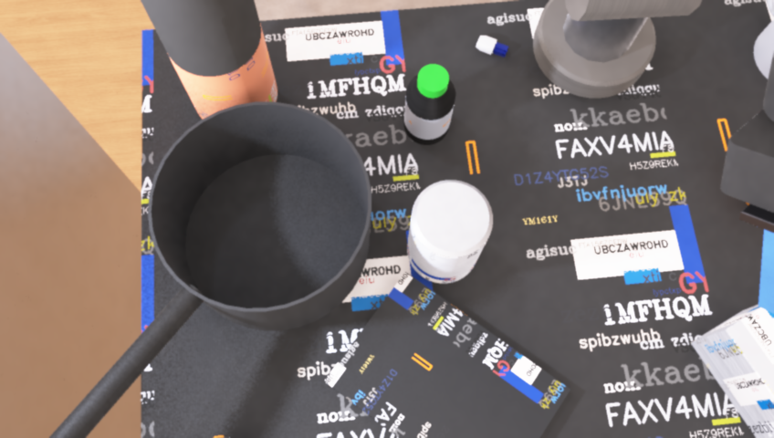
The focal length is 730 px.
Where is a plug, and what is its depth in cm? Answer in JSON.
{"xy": [491, 46], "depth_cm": 82.8}
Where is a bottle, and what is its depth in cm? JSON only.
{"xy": [429, 105], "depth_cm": 72.5}
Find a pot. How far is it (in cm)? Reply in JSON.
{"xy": [248, 232], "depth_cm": 76.3}
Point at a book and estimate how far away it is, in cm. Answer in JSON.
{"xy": [443, 373], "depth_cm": 71.4}
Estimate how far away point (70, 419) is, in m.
0.573
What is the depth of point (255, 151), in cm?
77.8
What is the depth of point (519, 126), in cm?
81.0
